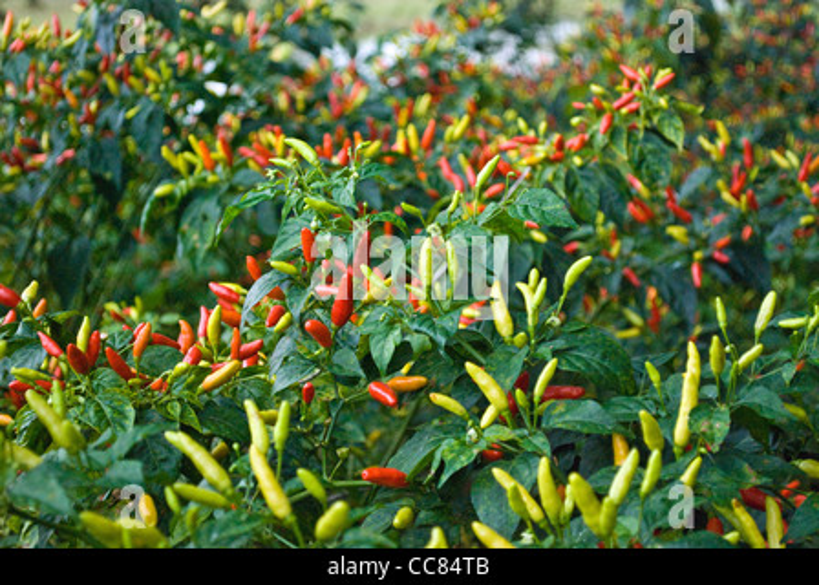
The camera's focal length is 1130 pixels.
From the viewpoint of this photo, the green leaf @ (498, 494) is 21.9 inches away.
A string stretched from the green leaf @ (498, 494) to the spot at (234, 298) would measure 8.1 inches.
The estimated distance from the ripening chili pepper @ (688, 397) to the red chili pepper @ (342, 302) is 7.2 inches.
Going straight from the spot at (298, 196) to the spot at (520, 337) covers 5.8 inches.
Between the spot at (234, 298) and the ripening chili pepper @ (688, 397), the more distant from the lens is the spot at (234, 298).
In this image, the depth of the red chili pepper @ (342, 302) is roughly 23.4 inches.
